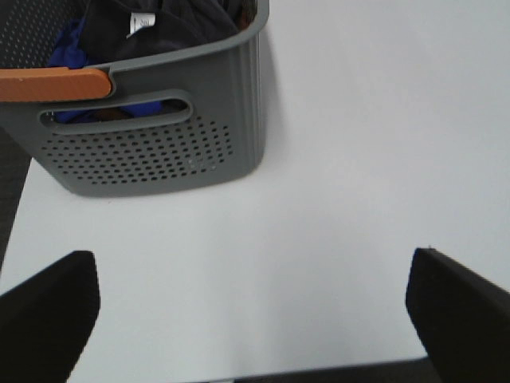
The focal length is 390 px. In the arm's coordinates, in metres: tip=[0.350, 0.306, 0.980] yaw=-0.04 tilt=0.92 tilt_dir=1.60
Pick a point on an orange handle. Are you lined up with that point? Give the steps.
Orange handle: pixel (52, 84)
Going straight down, the gripper lands at: (273, 367)
Gap right in the image ≈ -0.143 m
Gap up in the image ≈ 0.159 m
Image right, in the arm's axes = (cos(yaw), sin(yaw)) = (cos(-0.04), sin(-0.04)) = (0.999, -0.040)
Image up, in the arm's axes = (-sin(yaw), cos(yaw)) = (0.040, 0.999)
Move = gap right × image right + gap up × image up = -0.143 × (0.999, -0.040) + 0.159 × (0.040, 0.999) = (-0.136, 0.165) m
Goal = tip + move = (0.350, 0.306) + (-0.136, 0.165) = (0.214, 0.471) m
Length of the move = √((-0.136)² + 0.165²) = 0.214 m
Lined up (within 0.02 m)? 0.214 ≥ 0.02, so no
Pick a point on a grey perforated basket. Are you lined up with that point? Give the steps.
Grey perforated basket: pixel (151, 155)
Going straight down, the gripper lands at: (273, 367)
Gap right in the image ≈ -0.109 m
Gap up in the image ≈ 0.173 m
Image right, in the arm's axes = (cos(yaw), sin(yaw)) = (cos(-0.04), sin(-0.04)) = (0.999, -0.040)
Image up, in the arm's axes = (-sin(yaw), cos(yaw)) = (0.040, 0.999)
Move = gap right × image right + gap up × image up = -0.109 × (0.999, -0.040) + 0.173 × (0.040, 0.999) = (-0.102, 0.177) m
Goal = tip + move = (0.350, 0.306) + (-0.102, 0.177) = (0.248, 0.483) m
Length of the move = √((-0.102)² + 0.177²) = 0.204 m
Lined up (within 0.02 m)? 0.204 ≥ 0.02, so no
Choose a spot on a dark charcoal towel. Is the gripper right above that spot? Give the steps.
Dark charcoal towel: pixel (180, 24)
Going straight down, the gripper lands at: (273, 367)
Gap right in the image ≈ -0.089 m
Gap up in the image ≈ 0.320 m
Image right, in the arm's axes = (cos(yaw), sin(yaw)) = (cos(-0.04), sin(-0.04)) = (0.999, -0.040)
Image up, in the arm's axes = (-sin(yaw), cos(yaw)) = (0.040, 0.999)
Move = gap right × image right + gap up × image up = -0.089 × (0.999, -0.040) + 0.320 × (0.040, 0.999) = (-0.076, 0.323) m
Goal = tip + move = (0.350, 0.306) + (-0.076, 0.323) = (0.274, 0.629) m
Length of the move = √((-0.076)² + 0.323²) = 0.332 m
Lined up (within 0.02 m)? 0.332 ≥ 0.02, so no
